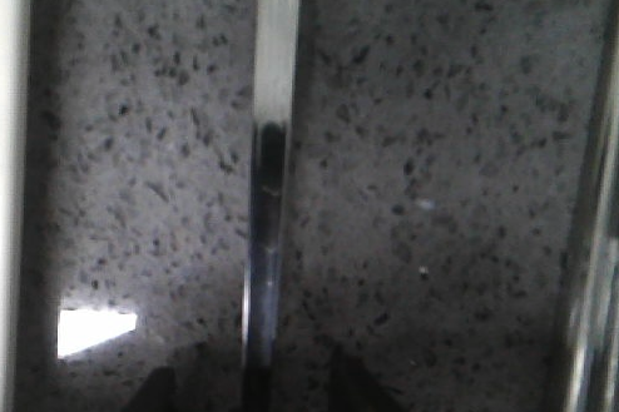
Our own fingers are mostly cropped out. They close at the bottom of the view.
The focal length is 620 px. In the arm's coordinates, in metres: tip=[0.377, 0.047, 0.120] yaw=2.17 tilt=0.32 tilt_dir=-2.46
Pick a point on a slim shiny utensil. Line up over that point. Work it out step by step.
Slim shiny utensil: pixel (580, 387)
Going straight down, the gripper lands at: (260, 399)
Offset right in the image ≈ 0.062 m
Offset up in the image ≈ 0.001 m
Image right, in the arm's axes = (cos(yaw), sin(yaw)) = (cos(2.17), sin(2.17)) = (-0.564, 0.826)
Image up, in the arm's axes = (-sin(yaw), cos(yaw)) = (-0.826, -0.564)
Move = offset right * image right + offset up * image up = 0.062 * (-0.564, 0.826) + 0.001 * (-0.826, -0.564) = (-0.036, 0.051) m
Target = tip + move = (0.377, 0.047) + (-0.036, 0.051) = (0.341, 0.098) m
Distance to move = sqrt((-0.036)^2 + 0.051^2) = 0.062 m
Lined up to begin with (within 0.02 m)? 0.062 >= 0.02, so no
